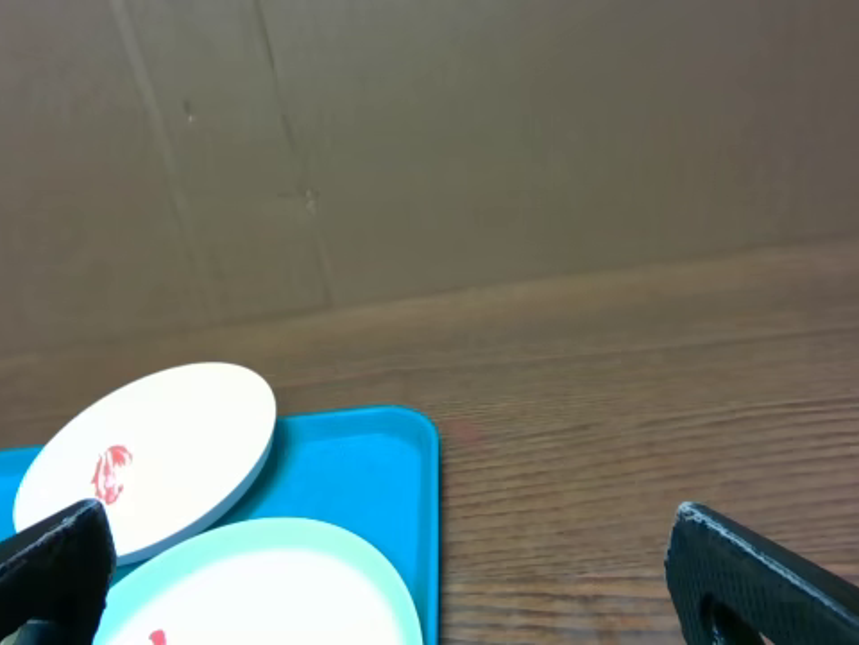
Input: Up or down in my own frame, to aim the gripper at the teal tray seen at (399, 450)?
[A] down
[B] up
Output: [A] down
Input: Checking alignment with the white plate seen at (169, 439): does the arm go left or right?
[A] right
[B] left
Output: [B] left
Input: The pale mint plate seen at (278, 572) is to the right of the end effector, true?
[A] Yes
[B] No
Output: [B] No
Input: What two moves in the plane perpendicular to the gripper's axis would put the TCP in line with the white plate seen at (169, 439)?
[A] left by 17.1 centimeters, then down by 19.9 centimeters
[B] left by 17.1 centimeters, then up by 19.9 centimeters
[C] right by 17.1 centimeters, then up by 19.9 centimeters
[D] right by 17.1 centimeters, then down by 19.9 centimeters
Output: [A] left by 17.1 centimeters, then down by 19.9 centimeters
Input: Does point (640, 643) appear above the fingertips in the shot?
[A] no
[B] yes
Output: [A] no
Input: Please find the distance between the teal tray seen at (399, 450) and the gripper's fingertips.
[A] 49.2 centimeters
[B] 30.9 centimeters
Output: [B] 30.9 centimeters
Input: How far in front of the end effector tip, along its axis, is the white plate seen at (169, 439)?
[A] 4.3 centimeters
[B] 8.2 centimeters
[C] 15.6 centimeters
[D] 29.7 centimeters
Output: [D] 29.7 centimeters
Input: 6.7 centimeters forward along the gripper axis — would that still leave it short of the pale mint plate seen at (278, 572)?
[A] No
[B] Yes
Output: [B] Yes
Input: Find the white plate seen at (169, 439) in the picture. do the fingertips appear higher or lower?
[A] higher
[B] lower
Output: [B] lower
